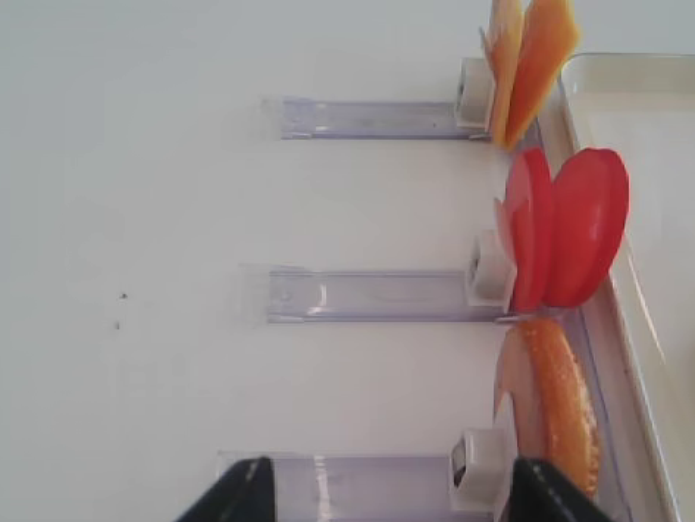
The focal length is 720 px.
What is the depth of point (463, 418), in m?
0.351
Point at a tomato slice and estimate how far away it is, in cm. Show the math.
Pixel: (589, 187)
Edges: (580, 304), (595, 150)
Size in the image = sqrt((595 - 580)**2 + (304 - 150)**2) = 155 px
Physical size ~ 7.5 cm
Depth = focal length * physical size / size in the image = 720 * 7.5 / 155 = 34.8 cm
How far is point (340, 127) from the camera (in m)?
0.475
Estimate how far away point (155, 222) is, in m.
0.417
